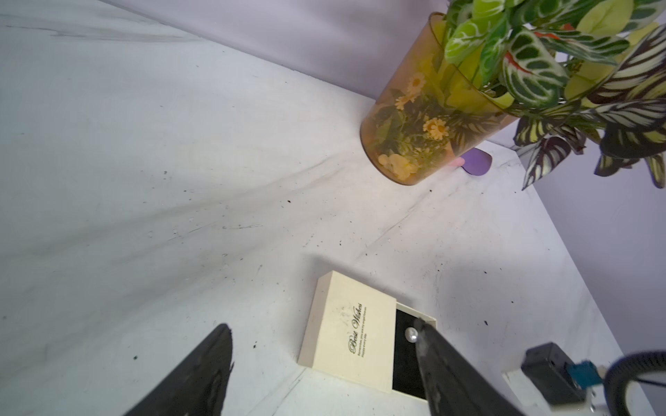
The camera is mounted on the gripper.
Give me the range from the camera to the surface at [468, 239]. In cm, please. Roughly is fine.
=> Maybe 41 cm.
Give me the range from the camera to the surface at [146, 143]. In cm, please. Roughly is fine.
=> Maybe 24 cm.
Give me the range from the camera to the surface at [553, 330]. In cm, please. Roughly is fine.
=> Maybe 40 cm.
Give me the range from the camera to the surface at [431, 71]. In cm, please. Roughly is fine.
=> Maybe 28 cm.
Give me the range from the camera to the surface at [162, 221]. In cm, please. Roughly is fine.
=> Maybe 22 cm.
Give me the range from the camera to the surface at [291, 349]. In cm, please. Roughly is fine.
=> Maybe 22 cm.
